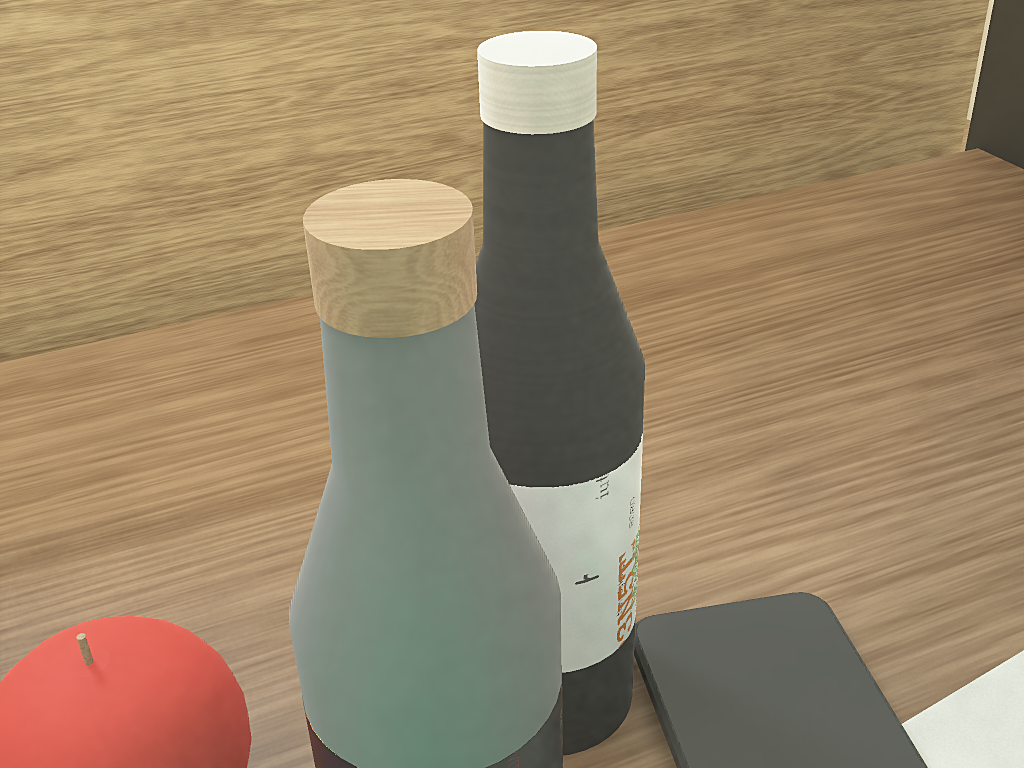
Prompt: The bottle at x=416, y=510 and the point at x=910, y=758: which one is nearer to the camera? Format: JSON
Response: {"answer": "bottle at x=416, y=510"}

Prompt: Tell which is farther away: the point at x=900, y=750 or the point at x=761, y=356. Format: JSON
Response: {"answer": "point at x=761, y=356"}

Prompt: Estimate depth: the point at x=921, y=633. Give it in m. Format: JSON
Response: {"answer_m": 0.429}

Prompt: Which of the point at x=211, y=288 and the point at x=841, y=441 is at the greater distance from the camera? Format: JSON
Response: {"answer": "point at x=211, y=288"}

